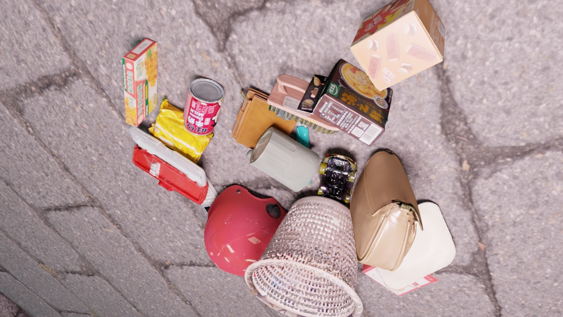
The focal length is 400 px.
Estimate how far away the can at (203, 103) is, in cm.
76.8
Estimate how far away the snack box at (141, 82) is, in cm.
77.1
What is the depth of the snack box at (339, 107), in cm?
62.7
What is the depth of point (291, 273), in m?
1.03
